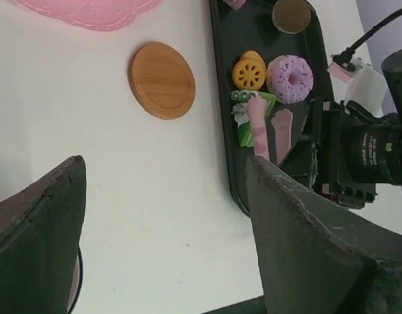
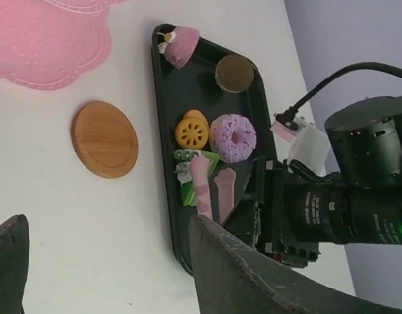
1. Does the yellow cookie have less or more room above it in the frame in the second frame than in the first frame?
more
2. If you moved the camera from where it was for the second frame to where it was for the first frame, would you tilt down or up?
down
